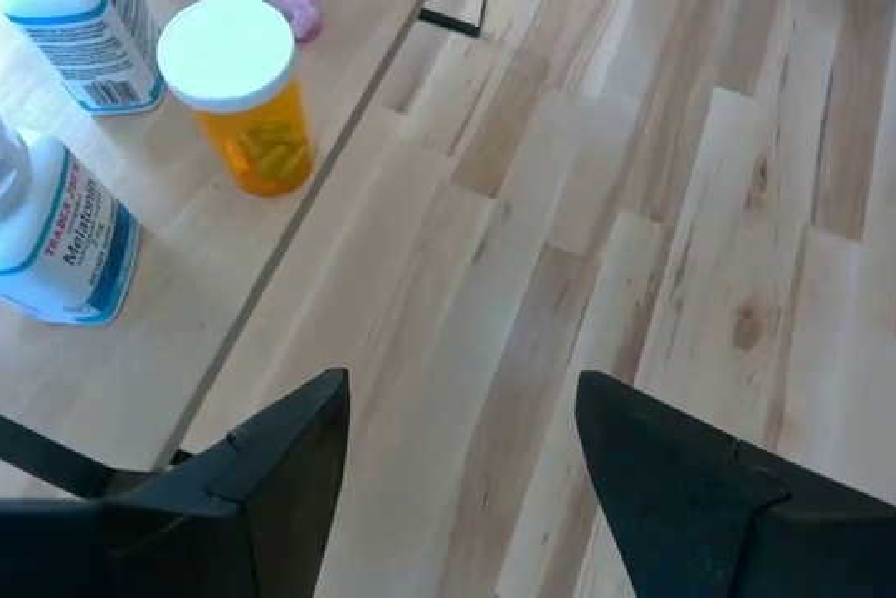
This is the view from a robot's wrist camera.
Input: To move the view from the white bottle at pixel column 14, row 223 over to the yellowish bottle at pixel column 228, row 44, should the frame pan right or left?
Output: Right.
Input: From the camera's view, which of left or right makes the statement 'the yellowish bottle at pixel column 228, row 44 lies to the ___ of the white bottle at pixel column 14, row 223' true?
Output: Right.
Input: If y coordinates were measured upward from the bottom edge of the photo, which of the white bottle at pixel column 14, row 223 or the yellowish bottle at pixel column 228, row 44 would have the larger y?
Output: The yellowish bottle.
